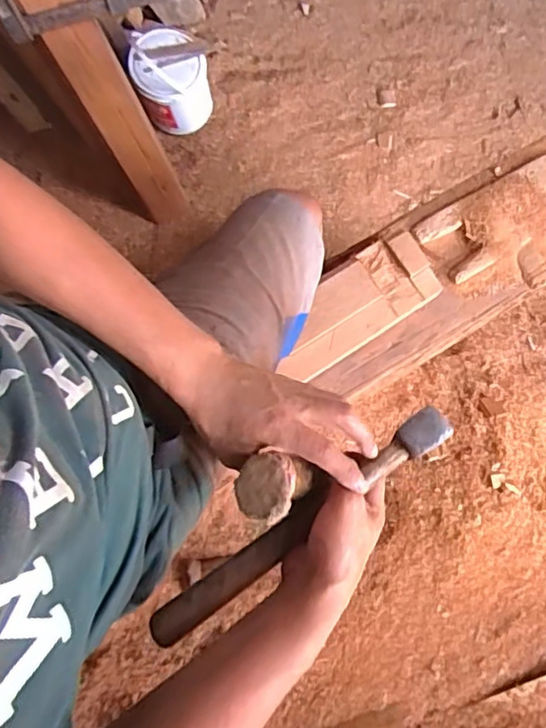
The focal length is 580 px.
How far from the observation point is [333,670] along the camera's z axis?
85.5cm

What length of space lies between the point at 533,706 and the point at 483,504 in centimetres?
29.7

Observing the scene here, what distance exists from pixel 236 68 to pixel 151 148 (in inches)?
18.22

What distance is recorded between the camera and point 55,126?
1.564 metres

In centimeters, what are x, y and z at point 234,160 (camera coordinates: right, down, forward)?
(-9.7, -54.3, 152.6)

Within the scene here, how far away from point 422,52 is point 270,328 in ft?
4.453

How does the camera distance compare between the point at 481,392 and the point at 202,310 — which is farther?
the point at 481,392

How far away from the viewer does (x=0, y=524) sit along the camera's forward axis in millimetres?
270

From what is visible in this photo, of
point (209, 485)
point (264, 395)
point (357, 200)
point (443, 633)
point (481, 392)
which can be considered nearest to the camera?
point (264, 395)

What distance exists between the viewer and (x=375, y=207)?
1.517 m

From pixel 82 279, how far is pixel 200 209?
1091 mm

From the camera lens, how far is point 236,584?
0.517m

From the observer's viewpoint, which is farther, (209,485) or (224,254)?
(224,254)

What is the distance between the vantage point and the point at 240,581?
1.696 feet

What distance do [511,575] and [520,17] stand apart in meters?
1.645

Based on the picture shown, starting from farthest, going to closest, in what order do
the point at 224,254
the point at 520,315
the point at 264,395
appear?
the point at 520,315, the point at 224,254, the point at 264,395

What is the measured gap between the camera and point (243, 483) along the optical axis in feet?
1.626

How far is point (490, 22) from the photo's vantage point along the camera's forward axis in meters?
1.619

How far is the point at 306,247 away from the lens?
2.333 feet

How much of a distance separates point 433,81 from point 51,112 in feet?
3.357

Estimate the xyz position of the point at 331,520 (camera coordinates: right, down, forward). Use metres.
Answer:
(0.050, 0.125, 0.483)

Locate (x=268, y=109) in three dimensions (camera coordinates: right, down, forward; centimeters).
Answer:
(-0.7, -69.7, 155.0)

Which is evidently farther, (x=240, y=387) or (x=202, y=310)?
(x=202, y=310)
